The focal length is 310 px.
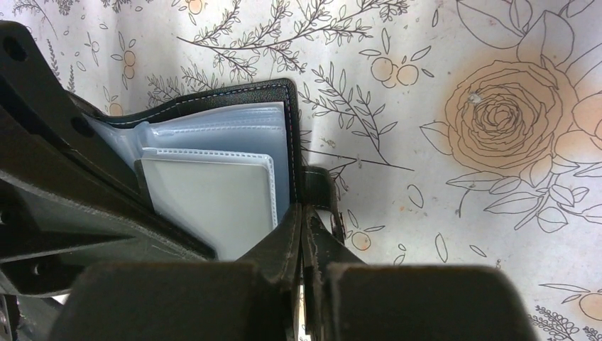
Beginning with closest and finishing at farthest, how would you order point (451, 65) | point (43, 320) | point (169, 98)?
1. point (451, 65)
2. point (169, 98)
3. point (43, 320)

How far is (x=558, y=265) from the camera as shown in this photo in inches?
4.51

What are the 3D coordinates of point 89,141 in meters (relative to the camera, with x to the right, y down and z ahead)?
(-0.088, -0.014, 0.125)

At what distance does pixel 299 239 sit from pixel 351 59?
7.9cm

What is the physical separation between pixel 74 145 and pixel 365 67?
121mm

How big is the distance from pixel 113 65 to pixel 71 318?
0.205 m

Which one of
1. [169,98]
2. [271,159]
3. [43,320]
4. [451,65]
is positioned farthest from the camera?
[43,320]

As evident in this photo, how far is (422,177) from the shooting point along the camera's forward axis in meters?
0.128

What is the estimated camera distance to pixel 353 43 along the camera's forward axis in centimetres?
12.8

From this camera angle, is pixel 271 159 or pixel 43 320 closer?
pixel 271 159

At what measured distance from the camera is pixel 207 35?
0.157 meters

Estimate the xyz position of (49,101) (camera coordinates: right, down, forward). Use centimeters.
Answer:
(-9.8, -2.8, 11.7)

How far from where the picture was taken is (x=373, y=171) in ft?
0.448

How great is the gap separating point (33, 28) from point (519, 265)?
32.6 centimetres

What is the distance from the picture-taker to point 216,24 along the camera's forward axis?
0.504 feet

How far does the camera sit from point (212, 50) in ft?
0.518

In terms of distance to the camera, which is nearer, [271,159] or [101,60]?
[271,159]

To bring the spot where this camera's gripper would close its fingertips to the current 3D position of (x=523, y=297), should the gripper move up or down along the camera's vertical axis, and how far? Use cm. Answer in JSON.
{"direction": "down", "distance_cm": 3.1}

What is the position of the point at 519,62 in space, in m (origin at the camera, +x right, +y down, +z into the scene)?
(0.076, -0.039, 0.106)

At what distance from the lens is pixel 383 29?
0.122m

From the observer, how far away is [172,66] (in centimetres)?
17.1

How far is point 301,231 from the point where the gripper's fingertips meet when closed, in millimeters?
42

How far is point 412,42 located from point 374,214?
0.074 metres

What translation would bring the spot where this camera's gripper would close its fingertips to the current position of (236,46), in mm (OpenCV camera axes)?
(-33, -81, 2)

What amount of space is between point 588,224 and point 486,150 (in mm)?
43

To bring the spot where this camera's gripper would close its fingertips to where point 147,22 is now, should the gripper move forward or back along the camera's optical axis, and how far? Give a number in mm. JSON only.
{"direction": "forward", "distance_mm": 23}

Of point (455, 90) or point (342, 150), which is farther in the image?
point (342, 150)
